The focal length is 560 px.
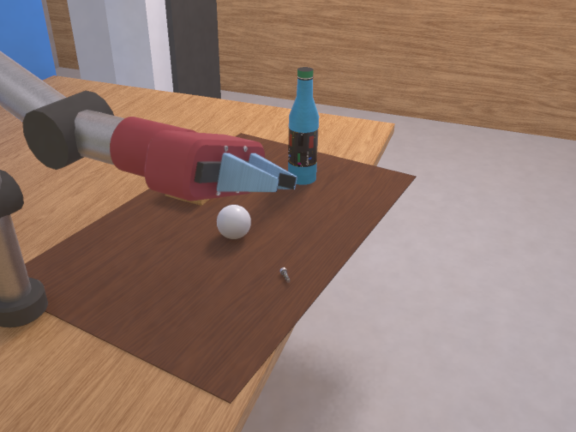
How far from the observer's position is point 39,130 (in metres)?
0.52

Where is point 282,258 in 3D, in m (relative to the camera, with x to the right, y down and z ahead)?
(-0.009, 0.070, 0.930)

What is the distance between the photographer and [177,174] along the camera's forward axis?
1.406ft

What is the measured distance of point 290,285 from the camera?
0.87m

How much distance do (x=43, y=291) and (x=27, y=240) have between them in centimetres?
20.7

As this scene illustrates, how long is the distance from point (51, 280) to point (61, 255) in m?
0.07

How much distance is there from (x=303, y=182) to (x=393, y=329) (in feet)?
2.57

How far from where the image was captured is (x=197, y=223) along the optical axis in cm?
101.9

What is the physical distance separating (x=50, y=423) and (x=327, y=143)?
0.89m

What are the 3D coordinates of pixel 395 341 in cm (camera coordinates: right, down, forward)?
(32.5, 37.9, 169.5)

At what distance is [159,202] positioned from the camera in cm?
108.0

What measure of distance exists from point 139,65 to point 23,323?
1647 millimetres

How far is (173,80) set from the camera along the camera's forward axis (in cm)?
236.4

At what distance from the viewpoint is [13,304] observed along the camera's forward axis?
766 mm

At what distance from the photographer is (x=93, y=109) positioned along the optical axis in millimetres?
543

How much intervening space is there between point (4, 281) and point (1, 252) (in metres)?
0.05

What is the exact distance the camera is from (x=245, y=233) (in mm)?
962

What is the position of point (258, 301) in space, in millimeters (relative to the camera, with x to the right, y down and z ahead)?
(-44, 127, 835)
